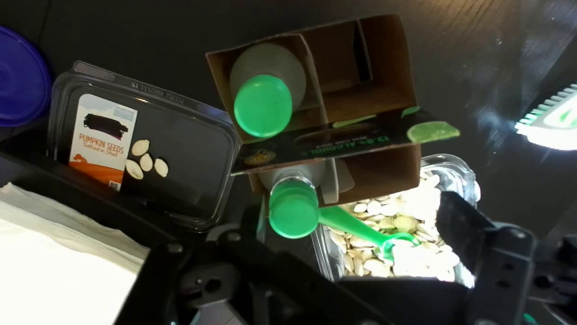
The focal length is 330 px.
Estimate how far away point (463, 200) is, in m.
0.142
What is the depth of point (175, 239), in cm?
31.2
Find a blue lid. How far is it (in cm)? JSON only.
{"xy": [25, 76], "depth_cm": 29.0}
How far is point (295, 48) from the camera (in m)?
0.200
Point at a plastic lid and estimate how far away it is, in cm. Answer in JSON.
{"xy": [263, 100], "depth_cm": 14.5}
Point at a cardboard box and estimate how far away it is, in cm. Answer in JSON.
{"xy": [357, 116], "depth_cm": 19.5}
